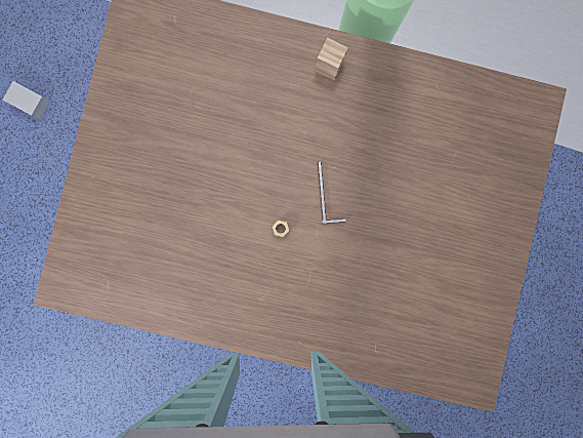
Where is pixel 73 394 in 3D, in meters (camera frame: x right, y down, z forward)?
(-0.283, 0.227, 0.364)

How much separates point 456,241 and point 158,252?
1.289 feet

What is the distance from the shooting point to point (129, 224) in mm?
373

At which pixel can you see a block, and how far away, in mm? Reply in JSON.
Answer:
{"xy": [27, 101], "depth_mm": 366}

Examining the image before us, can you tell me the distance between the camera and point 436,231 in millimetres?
381

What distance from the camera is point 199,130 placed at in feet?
1.249

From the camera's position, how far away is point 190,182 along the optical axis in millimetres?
377

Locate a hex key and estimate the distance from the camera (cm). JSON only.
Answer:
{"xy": [323, 199], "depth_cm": 37.5}

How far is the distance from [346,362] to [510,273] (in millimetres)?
248

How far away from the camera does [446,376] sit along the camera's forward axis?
1.222ft

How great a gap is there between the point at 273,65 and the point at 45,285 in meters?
0.411

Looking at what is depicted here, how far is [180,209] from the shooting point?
0.375 meters

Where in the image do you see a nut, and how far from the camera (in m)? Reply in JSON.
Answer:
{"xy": [277, 224], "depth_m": 0.367}

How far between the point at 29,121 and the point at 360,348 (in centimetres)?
52.4

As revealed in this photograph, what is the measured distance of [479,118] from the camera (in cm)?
38.9

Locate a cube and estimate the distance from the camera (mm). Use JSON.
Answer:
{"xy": [331, 58], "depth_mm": 359}

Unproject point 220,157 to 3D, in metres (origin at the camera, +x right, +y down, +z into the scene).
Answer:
(-0.093, -0.080, 0.380)

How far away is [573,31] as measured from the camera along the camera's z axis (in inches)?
40.51
